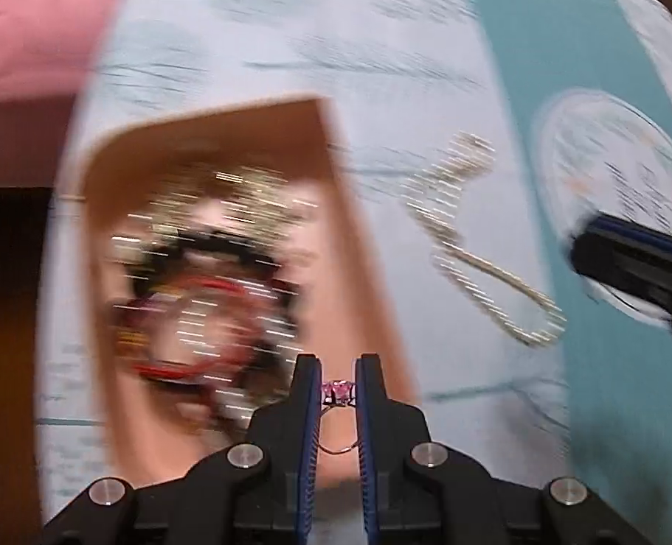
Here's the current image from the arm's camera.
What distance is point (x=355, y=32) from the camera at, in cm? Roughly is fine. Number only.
30
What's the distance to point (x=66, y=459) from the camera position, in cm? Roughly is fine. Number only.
18
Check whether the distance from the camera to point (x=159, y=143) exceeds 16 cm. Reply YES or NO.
YES
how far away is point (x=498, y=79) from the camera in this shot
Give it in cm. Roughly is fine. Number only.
31
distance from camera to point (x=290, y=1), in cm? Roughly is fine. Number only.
30
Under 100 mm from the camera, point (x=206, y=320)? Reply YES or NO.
NO
